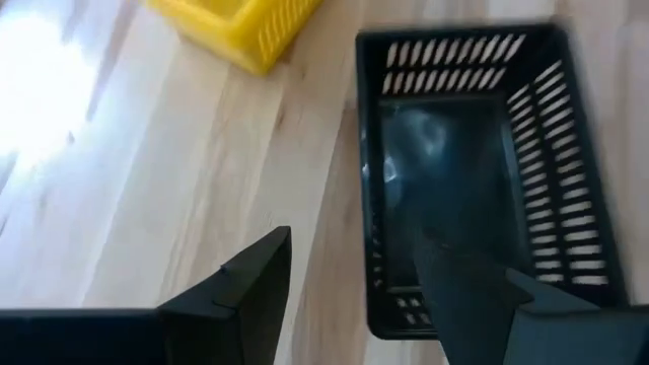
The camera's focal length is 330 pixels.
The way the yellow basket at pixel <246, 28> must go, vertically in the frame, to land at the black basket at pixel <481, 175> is down.
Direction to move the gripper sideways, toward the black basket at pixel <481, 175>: right.
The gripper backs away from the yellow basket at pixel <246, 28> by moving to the right.
